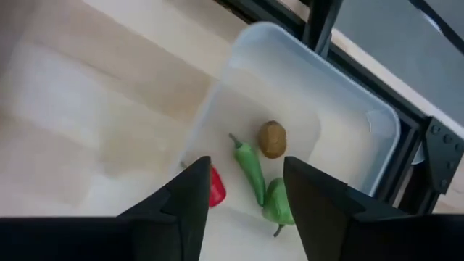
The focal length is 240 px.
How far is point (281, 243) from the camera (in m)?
0.210
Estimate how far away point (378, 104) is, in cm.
15.4
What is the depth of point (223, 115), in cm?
19.0
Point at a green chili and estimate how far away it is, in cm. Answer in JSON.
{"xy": [249, 167], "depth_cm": 18.6}
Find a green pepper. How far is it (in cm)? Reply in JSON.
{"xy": [278, 199], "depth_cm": 18.5}
